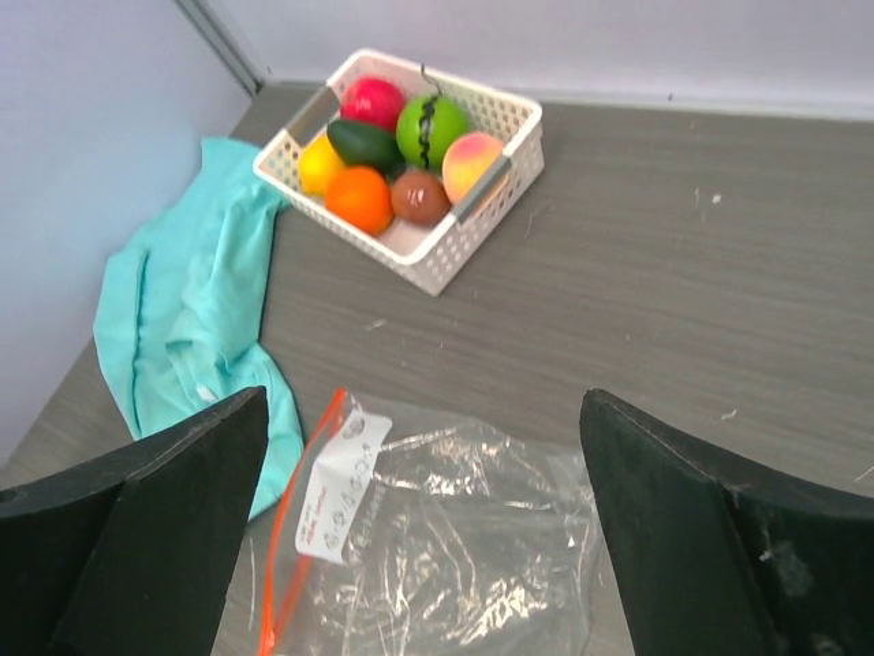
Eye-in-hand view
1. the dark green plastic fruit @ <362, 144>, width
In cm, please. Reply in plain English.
The estimated width of the dark green plastic fruit @ <362, 144> is 4.7 centimetres.
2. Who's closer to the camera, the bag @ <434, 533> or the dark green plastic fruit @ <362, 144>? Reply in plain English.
Of the bag @ <434, 533> and the dark green plastic fruit @ <362, 144>, the lower depth value goes to the bag.
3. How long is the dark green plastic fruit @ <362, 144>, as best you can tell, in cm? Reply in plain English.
The longest side of the dark green plastic fruit @ <362, 144> is approximately 8.8 centimetres.
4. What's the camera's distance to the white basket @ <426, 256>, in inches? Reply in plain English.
Measured from the camera, the white basket @ <426, 256> is 19.6 inches away.
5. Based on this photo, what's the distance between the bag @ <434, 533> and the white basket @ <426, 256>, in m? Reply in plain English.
Going straight from the bag @ <434, 533> to the white basket @ <426, 256> covers 0.247 metres.
